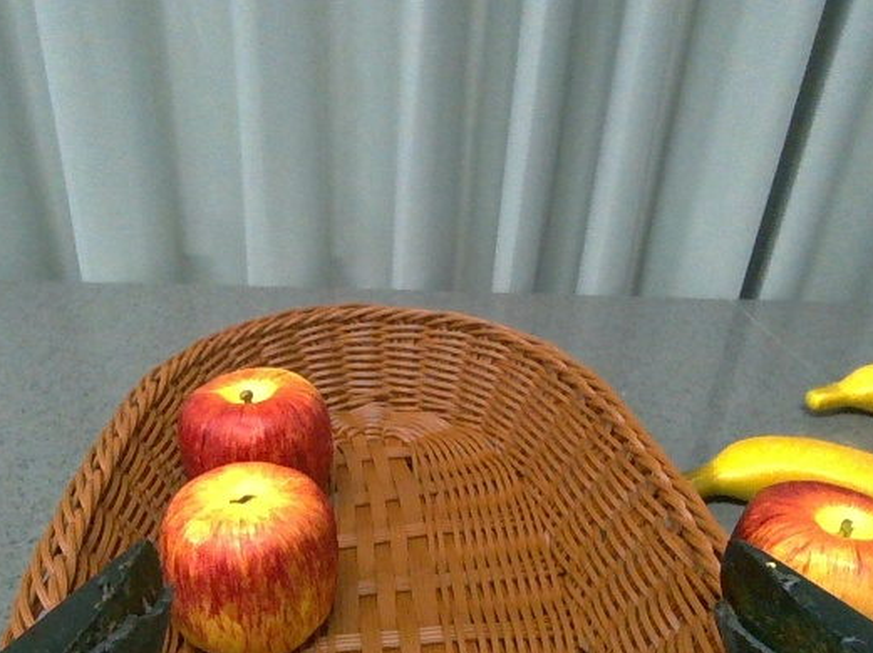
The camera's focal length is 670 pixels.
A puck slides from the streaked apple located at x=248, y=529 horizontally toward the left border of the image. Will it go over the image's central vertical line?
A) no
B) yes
A)
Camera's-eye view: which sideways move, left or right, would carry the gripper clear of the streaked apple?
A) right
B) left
A)
